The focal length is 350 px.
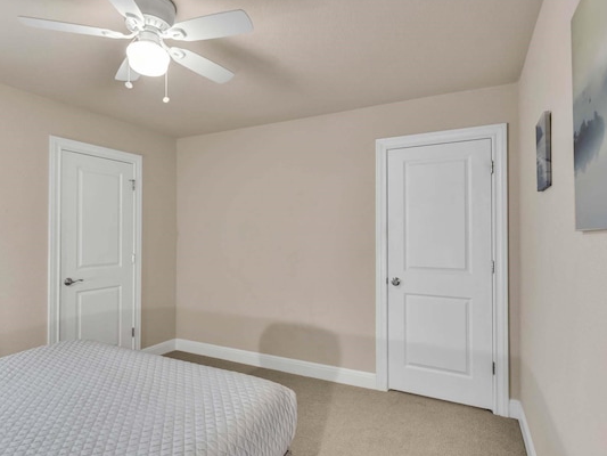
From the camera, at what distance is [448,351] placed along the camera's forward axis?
9.18 ft

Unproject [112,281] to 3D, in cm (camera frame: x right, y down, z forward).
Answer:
(-182, 50, 323)

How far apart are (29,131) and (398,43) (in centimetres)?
274

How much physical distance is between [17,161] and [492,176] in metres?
3.56

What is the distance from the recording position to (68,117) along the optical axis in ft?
9.43

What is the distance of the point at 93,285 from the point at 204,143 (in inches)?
71.4

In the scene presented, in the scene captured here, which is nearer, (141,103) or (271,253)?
(141,103)

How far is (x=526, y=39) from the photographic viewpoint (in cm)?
204

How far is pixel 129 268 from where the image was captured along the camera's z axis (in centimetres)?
340

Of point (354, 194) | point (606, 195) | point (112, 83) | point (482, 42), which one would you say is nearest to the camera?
point (606, 195)

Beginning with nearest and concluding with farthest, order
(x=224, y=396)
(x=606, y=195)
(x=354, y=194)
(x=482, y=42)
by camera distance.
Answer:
(x=606, y=195) → (x=224, y=396) → (x=482, y=42) → (x=354, y=194)

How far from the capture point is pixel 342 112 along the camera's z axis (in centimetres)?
316

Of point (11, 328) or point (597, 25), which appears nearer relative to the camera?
point (597, 25)

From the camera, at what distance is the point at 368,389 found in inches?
118

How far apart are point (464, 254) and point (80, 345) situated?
2.69 m

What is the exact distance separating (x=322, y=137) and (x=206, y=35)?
176 cm

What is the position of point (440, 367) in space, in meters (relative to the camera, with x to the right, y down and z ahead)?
(1.06, 1.09, 2.82)

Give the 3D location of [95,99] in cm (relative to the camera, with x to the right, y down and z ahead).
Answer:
(-169, -103, 275)

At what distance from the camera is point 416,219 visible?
2902 mm

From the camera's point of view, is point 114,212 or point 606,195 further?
point 114,212

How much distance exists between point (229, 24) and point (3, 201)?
224 centimetres

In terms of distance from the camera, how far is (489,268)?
269 centimetres

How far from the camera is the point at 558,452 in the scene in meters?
1.45
